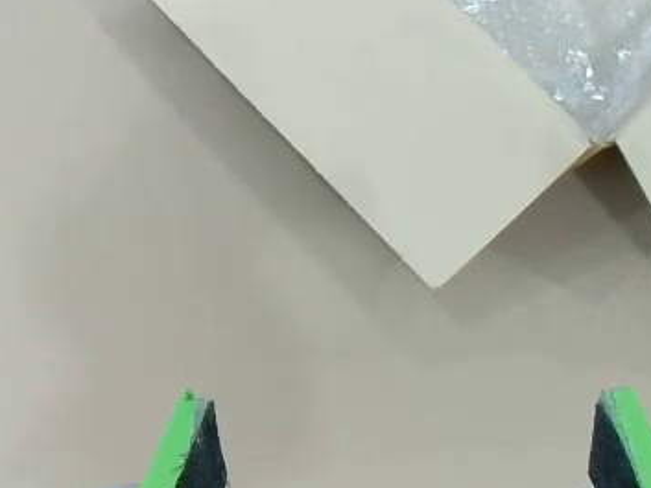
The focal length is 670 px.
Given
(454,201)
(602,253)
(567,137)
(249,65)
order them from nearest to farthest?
1. (567,137)
2. (454,201)
3. (249,65)
4. (602,253)

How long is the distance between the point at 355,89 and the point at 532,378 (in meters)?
0.23

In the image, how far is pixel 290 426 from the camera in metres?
0.44

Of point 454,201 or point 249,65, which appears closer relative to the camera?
point 454,201

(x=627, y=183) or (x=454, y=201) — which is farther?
(x=627, y=183)

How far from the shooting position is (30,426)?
1.452ft

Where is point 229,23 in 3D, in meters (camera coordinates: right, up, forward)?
(-0.063, 0.140, 0.409)

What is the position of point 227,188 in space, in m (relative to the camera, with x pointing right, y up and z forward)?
(-0.067, 0.038, 0.454)

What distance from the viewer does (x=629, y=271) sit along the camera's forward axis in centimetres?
43.9

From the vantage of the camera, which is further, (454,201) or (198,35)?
(198,35)

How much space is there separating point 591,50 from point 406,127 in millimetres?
176

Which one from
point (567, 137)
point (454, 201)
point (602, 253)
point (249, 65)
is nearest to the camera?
point (567, 137)

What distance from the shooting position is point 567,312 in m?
0.44

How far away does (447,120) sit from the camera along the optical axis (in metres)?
0.37

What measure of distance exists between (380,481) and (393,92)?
0.25m

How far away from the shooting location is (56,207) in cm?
45.8

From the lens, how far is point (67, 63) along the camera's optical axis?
468 mm

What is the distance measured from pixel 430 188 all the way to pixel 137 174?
208 mm

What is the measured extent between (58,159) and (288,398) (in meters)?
0.24

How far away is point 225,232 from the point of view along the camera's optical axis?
45.1 cm

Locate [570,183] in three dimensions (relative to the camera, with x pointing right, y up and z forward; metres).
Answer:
(0.172, 0.042, 0.447)

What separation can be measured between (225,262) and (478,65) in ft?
0.69

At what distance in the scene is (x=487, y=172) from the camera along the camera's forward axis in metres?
0.37
